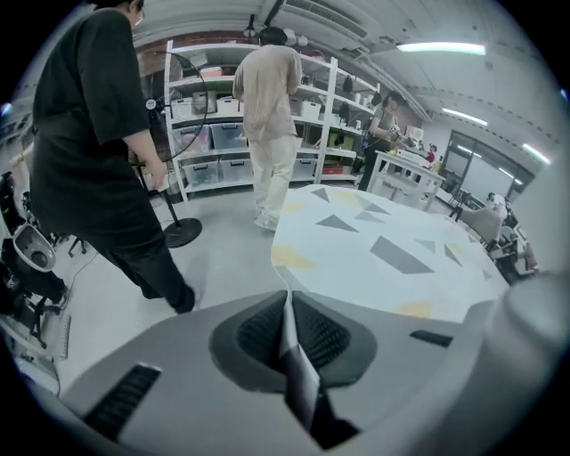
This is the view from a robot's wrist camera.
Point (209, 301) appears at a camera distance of 73 cm.
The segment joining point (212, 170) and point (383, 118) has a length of 211 cm.
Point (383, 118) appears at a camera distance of 106 cm.
